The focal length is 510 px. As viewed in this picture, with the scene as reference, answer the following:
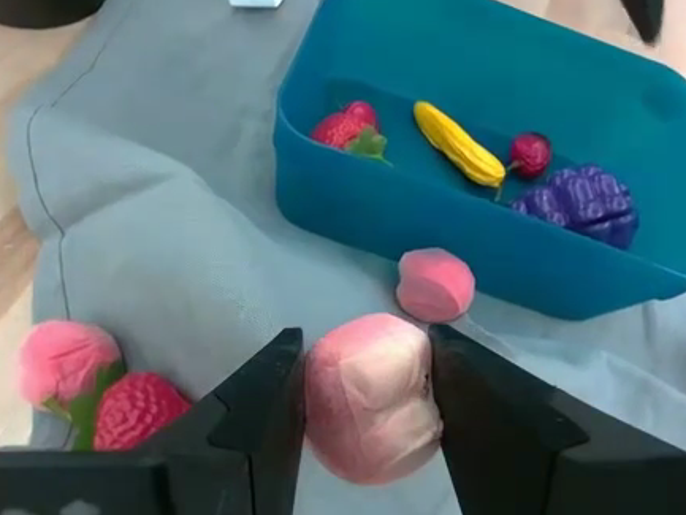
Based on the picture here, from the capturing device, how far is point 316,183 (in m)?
0.209

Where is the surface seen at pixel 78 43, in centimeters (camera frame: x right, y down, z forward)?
(-14.2, -11.5, 26.6)

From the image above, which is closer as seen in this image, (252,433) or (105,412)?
(252,433)

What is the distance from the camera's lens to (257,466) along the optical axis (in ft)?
0.198

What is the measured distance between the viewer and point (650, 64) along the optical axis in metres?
0.282

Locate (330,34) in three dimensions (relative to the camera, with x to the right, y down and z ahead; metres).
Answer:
(-0.007, -0.121, 0.277)

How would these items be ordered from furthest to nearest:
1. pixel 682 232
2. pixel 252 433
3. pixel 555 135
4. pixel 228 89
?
pixel 555 135
pixel 228 89
pixel 682 232
pixel 252 433

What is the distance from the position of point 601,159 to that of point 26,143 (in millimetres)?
310

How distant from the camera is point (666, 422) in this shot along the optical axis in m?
0.245

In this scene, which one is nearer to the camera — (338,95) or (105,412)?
(105,412)

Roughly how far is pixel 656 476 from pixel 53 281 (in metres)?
0.211

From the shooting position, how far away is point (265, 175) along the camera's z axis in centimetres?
25.3

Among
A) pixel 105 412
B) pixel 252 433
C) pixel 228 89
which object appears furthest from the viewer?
pixel 228 89

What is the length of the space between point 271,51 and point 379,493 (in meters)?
0.240

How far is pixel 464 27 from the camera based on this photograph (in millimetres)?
286

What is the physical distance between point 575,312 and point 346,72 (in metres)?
0.182

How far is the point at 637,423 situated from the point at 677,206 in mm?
104

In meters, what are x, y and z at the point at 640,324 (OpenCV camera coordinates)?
(0.151, 0.034, 0.268)

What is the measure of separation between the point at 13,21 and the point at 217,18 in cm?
10.8

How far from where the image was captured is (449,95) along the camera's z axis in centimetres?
31.0

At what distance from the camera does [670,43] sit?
0.411m

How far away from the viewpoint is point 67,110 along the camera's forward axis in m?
0.244

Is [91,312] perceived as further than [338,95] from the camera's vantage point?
No
